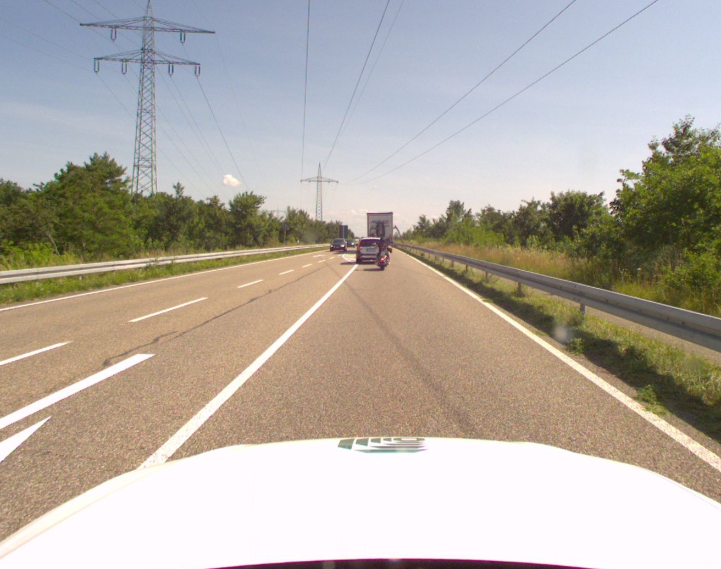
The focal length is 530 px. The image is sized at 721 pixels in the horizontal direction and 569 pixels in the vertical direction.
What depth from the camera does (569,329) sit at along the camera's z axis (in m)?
8.24

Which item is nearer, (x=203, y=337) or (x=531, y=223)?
(x=203, y=337)

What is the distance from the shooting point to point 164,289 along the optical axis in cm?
1665

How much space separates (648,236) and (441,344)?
11.1m

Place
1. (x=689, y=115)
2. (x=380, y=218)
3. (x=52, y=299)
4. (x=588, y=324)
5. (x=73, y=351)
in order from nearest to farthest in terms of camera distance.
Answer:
(x=73, y=351) < (x=588, y=324) < (x=52, y=299) < (x=689, y=115) < (x=380, y=218)

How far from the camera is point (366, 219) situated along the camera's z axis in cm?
5248

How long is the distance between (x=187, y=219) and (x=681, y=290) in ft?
114

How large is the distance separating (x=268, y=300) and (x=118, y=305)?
3.43 metres

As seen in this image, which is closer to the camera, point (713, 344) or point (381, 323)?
point (713, 344)

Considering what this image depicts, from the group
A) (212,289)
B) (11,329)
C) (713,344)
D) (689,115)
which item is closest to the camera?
(713,344)

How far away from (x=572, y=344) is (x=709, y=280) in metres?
6.89

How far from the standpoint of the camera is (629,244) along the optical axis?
55.9 ft

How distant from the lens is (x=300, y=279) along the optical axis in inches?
799

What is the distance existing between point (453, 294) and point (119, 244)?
21.8m

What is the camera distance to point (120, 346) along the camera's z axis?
7894 mm

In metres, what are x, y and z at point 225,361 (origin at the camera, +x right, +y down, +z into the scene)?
(-1.67, 0.92, 6.76)

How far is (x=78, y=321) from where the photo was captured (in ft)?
33.9

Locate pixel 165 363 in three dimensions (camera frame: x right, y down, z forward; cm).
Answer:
(-235, 92, 665)

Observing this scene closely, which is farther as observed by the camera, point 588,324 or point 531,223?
point 531,223

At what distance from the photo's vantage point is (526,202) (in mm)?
55948

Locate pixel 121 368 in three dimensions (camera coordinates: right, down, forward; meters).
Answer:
(-2.81, 0.95, 6.46)

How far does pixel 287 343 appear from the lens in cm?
803

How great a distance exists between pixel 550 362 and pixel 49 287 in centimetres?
1379
